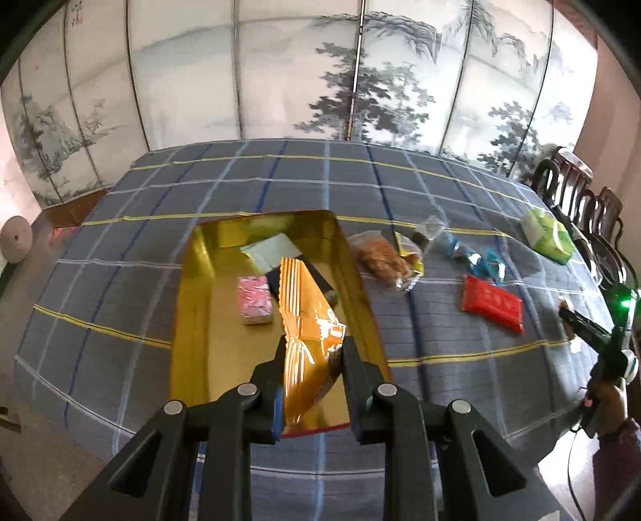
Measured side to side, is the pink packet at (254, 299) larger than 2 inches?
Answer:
No
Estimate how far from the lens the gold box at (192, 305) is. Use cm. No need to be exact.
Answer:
25
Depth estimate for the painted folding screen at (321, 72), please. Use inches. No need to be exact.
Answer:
30
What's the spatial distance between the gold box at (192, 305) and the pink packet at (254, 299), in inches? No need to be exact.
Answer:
3
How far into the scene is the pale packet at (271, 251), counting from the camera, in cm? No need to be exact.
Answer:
30
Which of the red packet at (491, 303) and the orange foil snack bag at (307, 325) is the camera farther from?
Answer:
red packet
